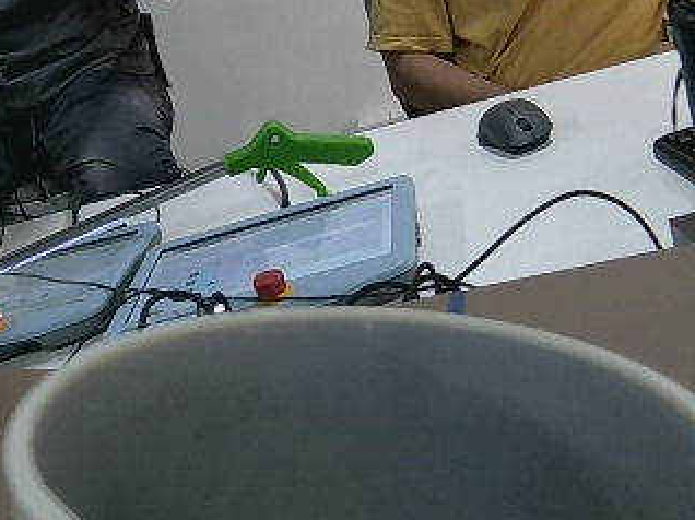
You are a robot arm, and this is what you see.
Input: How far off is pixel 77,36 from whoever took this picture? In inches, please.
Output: 65.8 in
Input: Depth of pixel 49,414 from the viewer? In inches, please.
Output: 4.9 in
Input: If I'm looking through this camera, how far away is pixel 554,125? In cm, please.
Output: 113.5 cm
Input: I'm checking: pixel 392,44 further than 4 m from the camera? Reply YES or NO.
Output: NO
